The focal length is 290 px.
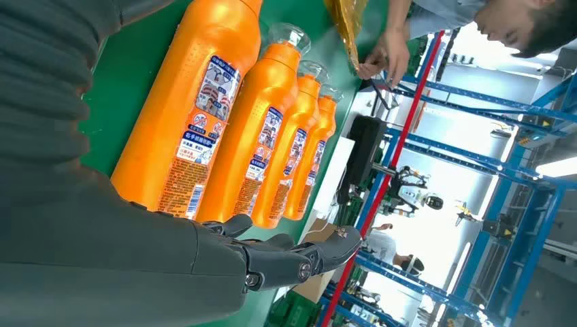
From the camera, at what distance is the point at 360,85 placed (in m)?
0.947

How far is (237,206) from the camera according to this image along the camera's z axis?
384mm

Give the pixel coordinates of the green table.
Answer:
(130, 89)

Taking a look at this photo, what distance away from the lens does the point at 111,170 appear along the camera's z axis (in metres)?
0.271

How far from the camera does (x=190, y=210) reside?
287 mm
